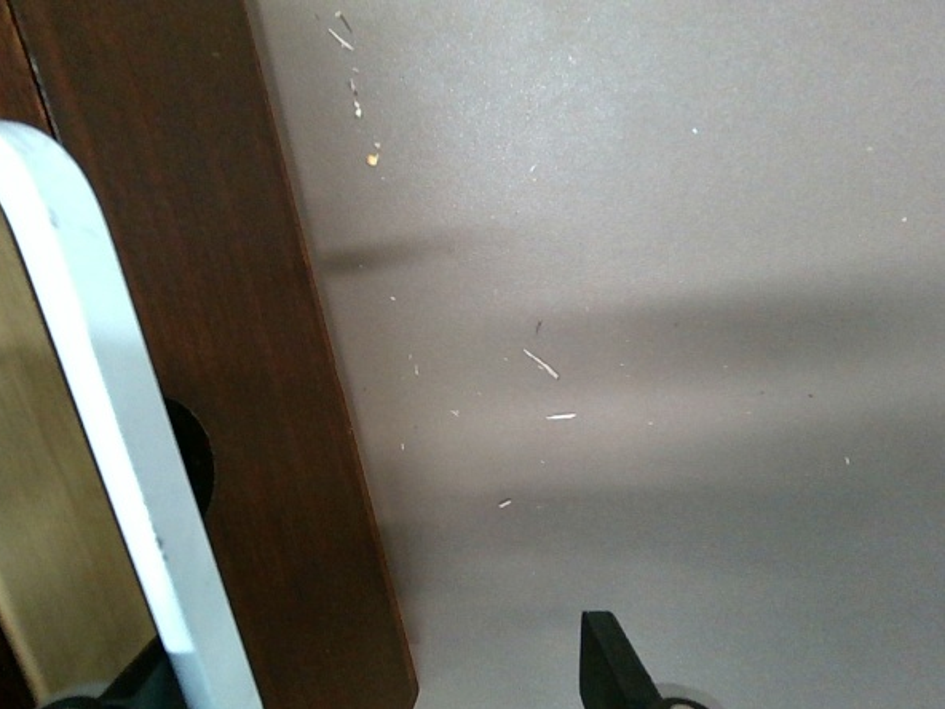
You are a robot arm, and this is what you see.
1. What's the range from the camera to the white bar handle seen at (101, 400), in millimetres?
109 millimetres
2. Where do I need to move, side to side and up and down, to be pointing at the white bar handle seen at (101, 400), in millimetres?
50 millimetres to the left / 65 millimetres up
